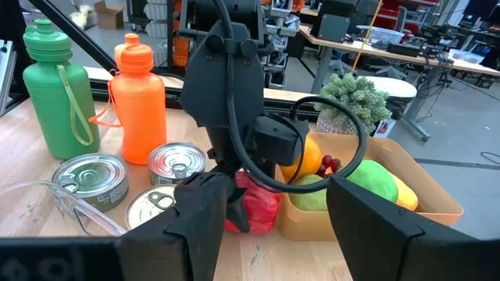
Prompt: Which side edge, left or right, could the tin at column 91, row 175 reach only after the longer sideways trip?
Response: right

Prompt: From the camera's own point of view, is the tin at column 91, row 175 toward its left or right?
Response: left

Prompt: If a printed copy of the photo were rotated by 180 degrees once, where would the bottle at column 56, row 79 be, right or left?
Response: right

